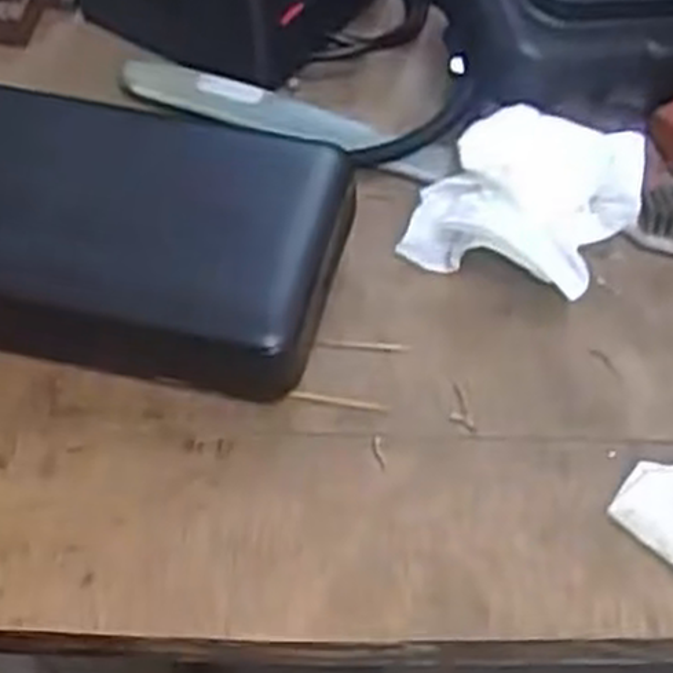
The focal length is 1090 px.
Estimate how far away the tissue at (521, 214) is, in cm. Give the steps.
Edges: (429, 186), (628, 230)
True size ≈ 5.5 cm
Apparent size = sqrt((628 - 429)^2 + (230 - 186)^2) = 204 px
Depth = focal length * true size / apparent size = 1090 * 5.5 / 204 = 29.4 cm
